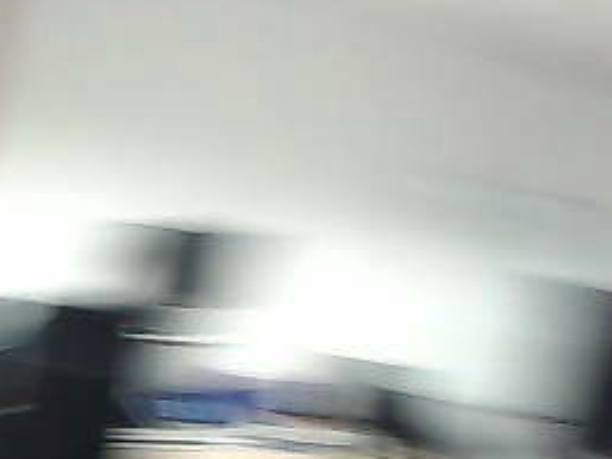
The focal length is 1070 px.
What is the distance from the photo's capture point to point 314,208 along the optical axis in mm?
3351

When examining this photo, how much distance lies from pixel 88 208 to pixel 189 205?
0.316 metres

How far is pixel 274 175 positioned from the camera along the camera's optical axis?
3322 mm

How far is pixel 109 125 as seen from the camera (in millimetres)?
3137

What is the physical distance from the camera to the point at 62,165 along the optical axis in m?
3.038

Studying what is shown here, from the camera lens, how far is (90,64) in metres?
3.123

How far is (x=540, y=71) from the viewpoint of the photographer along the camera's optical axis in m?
3.682

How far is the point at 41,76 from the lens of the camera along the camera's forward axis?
3.037 meters

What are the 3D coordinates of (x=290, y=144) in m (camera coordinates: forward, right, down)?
(3.355, -0.049, -0.261)

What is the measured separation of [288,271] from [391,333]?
1.233ft

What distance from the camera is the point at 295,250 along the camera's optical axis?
10.814 feet

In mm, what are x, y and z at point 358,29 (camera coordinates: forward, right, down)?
(3447, 159, -621)

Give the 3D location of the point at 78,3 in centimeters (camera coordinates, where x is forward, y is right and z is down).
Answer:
(311.1, -66.0, -65.9)

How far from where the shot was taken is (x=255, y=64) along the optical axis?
333.3 centimetres
